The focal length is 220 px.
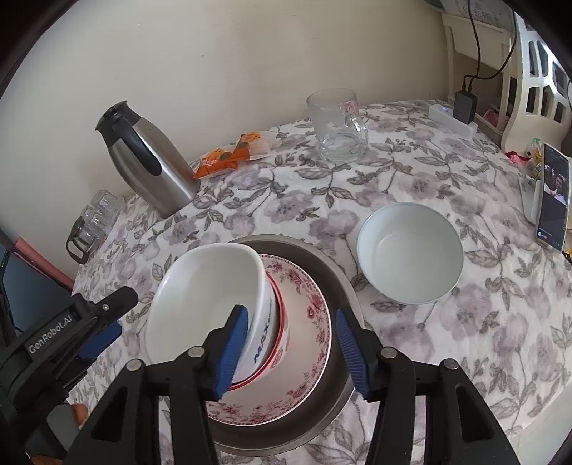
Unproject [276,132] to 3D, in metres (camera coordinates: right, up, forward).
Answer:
(-0.032, 0.286, 0.467)

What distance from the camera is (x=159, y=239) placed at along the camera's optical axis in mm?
388

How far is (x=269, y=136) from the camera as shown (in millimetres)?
416

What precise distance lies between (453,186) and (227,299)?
34.0 centimetres

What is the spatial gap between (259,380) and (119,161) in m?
0.435

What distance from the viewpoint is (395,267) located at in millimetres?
221

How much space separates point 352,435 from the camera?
159 millimetres

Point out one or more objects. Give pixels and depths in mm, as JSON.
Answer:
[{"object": "red-rimmed bowl", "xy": [281, 343], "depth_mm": 150}, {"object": "tabletop", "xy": [464, 322], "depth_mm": 177}]

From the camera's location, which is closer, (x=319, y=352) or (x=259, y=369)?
(x=259, y=369)

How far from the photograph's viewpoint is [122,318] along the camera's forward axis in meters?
0.329

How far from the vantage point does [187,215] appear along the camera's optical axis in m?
0.398

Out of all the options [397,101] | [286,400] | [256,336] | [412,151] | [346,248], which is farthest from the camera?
[397,101]

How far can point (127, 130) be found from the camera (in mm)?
232

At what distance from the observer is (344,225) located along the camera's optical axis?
0.286 m

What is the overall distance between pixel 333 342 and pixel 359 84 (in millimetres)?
583

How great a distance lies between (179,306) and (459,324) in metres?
0.287

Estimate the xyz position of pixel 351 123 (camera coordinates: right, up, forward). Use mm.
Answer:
(89, 188, 273)

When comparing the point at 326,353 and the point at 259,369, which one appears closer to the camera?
the point at 259,369
